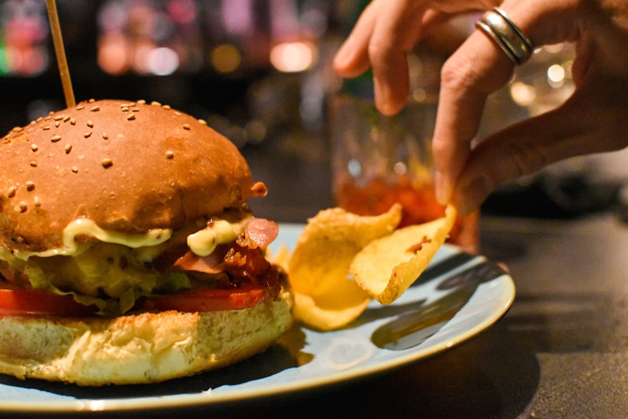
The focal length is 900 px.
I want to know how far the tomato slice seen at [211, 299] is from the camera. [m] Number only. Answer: 0.278
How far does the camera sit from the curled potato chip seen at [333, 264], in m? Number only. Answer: 0.337
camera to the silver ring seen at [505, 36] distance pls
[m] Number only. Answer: 0.284
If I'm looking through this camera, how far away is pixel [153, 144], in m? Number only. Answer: 0.282
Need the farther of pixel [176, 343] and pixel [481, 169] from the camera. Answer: pixel [481, 169]
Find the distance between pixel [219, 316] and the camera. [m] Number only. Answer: 0.278
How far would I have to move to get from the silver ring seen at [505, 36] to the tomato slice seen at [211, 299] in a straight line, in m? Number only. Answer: 0.124
